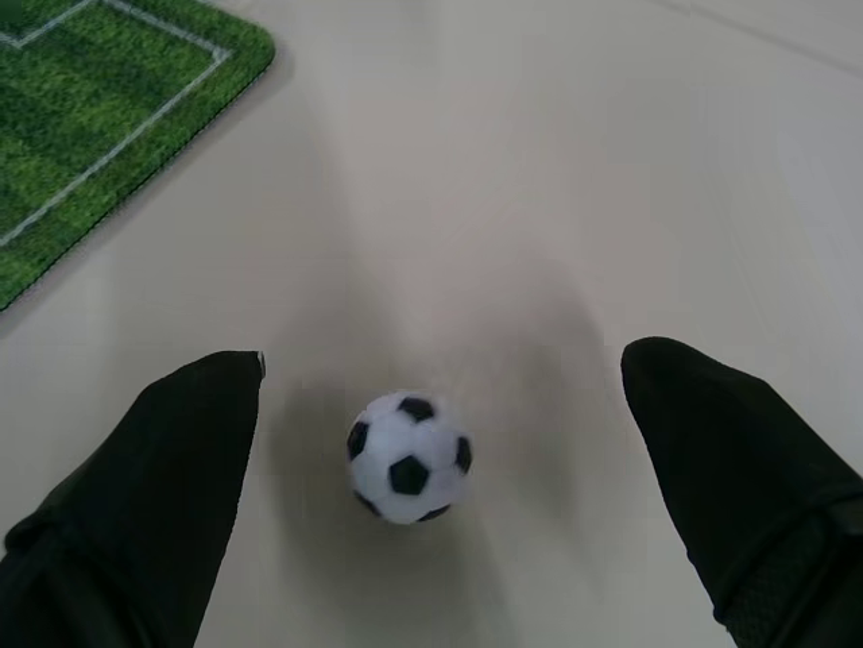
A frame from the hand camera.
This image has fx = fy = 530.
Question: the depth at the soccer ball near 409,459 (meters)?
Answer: 0.092

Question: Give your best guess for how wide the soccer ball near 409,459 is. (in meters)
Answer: 0.021

